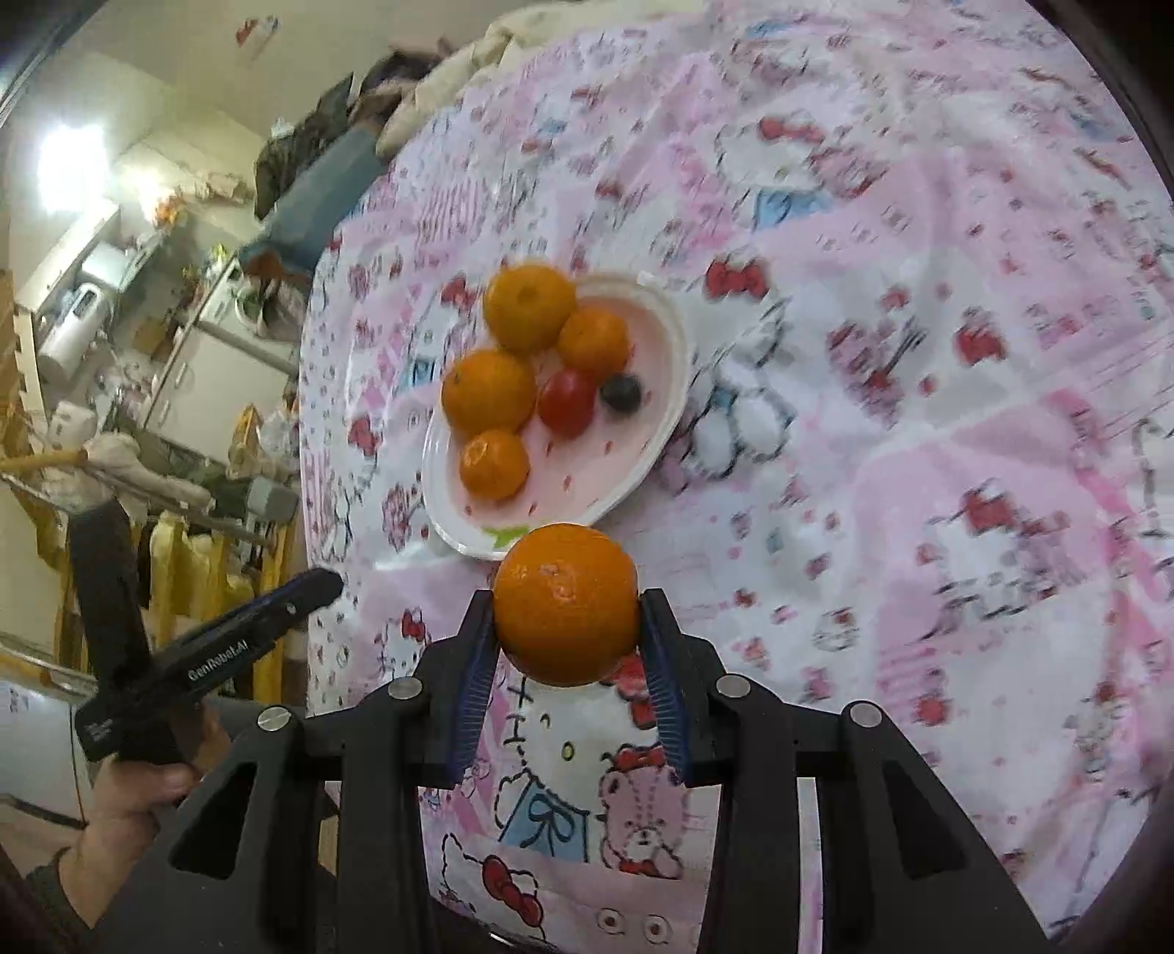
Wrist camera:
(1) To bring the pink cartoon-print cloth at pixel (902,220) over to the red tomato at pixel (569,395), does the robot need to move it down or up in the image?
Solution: down
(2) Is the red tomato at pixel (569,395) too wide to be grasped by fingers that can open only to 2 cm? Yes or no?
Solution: yes
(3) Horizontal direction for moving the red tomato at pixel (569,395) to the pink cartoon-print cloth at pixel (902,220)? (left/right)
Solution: right
